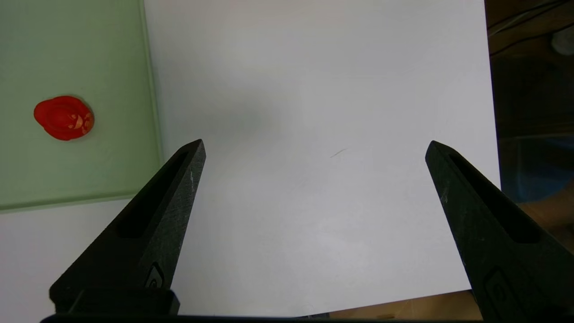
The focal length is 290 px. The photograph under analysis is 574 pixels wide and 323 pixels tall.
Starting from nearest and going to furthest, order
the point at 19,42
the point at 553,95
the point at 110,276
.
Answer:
the point at 110,276
the point at 19,42
the point at 553,95

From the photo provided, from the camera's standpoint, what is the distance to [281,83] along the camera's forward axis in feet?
1.116

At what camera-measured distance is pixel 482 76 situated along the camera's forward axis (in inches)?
14.28

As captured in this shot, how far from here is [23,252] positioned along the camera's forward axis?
12.52 inches

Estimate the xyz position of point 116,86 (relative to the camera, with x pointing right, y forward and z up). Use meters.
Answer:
(-0.193, 0.322, 0.086)

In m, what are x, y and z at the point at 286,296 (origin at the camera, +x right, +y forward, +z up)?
(-0.004, 0.345, -0.159)

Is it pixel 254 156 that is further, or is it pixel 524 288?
pixel 254 156

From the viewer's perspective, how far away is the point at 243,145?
0.337m

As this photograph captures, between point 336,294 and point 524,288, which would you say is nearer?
point 524,288

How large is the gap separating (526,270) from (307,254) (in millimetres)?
295

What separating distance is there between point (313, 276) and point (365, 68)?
0.840ft

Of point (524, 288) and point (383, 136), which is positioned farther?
point (383, 136)

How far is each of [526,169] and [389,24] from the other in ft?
4.097

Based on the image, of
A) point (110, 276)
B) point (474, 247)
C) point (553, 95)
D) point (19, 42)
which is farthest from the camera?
point (553, 95)

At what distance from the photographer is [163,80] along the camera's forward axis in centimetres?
32.8

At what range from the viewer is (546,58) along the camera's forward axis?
113.6 centimetres

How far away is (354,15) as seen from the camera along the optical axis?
34.8 centimetres

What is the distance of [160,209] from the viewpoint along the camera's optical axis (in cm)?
8.2

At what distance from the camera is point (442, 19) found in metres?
0.358

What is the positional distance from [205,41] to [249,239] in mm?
234

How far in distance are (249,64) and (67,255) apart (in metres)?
0.297

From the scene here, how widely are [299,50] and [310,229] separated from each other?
21.1 centimetres

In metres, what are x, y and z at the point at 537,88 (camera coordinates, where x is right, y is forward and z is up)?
(0.973, 1.133, 0.296)
